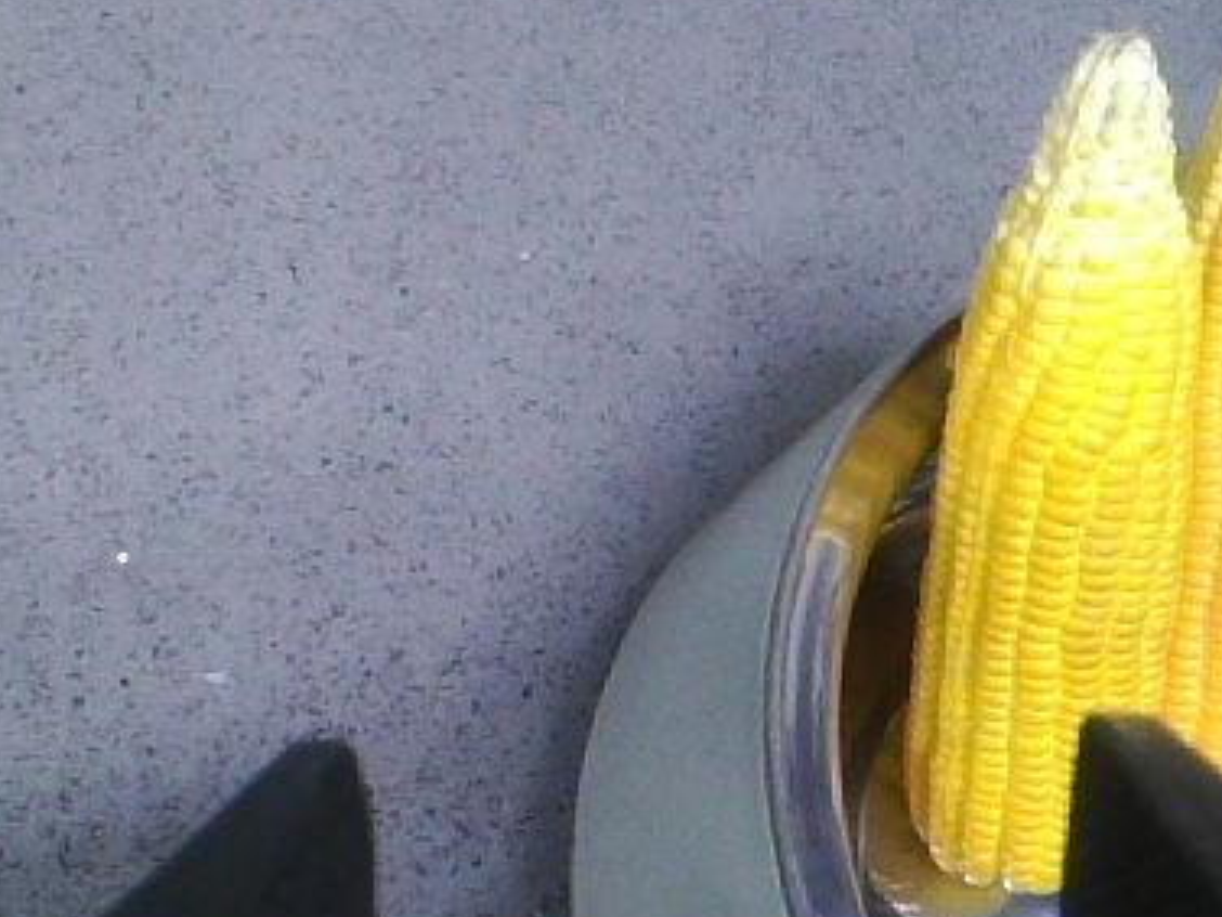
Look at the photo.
need width of the corn at (1061,482)
~4.3 centimeters
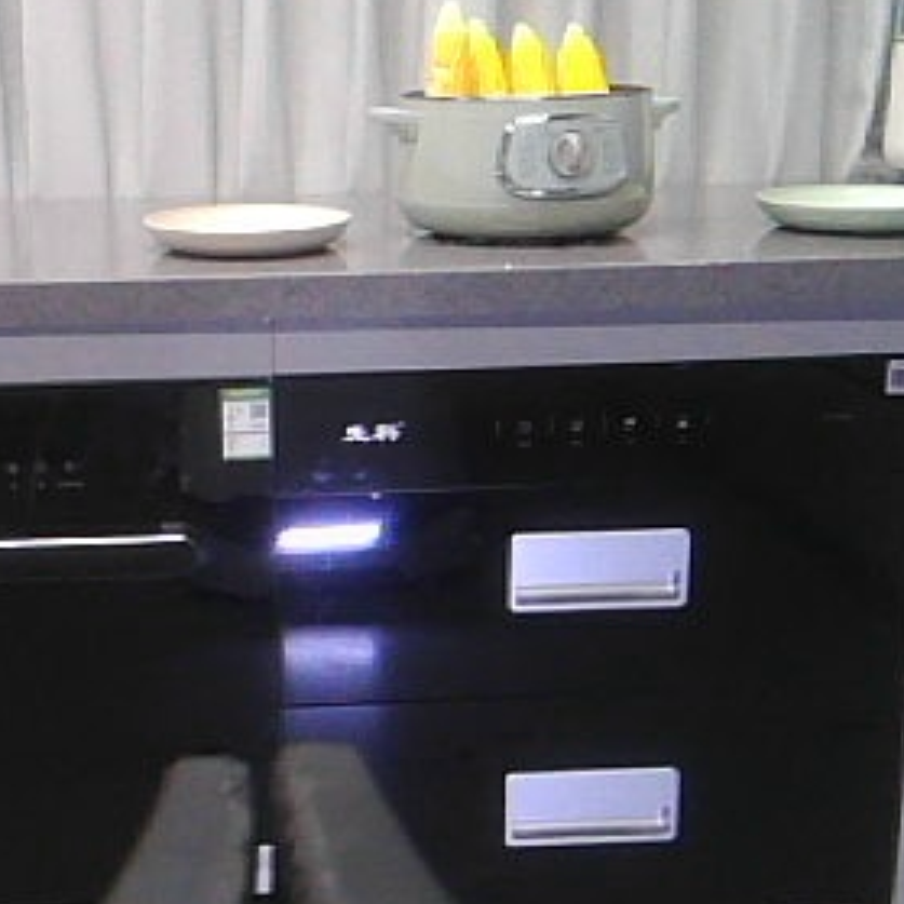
need width of the pot at (558,166)
~12.4 centimeters
